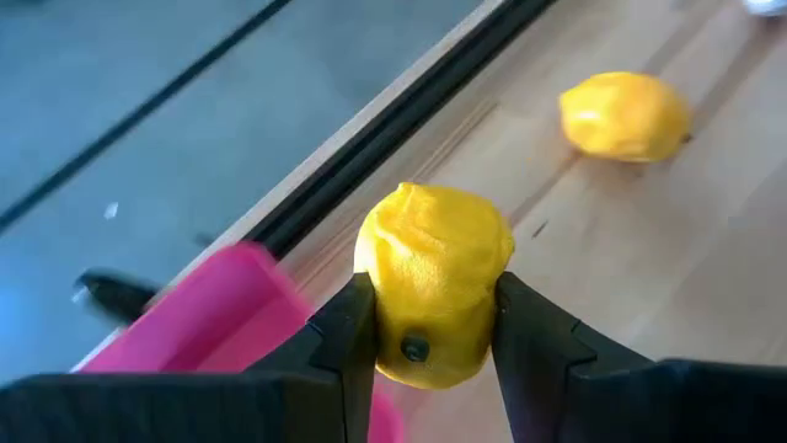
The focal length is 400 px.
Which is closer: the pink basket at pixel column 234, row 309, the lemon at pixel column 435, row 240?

The lemon

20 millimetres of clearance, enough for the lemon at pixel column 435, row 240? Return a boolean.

False

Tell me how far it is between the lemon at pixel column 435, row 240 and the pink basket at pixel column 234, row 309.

About 174 millimetres

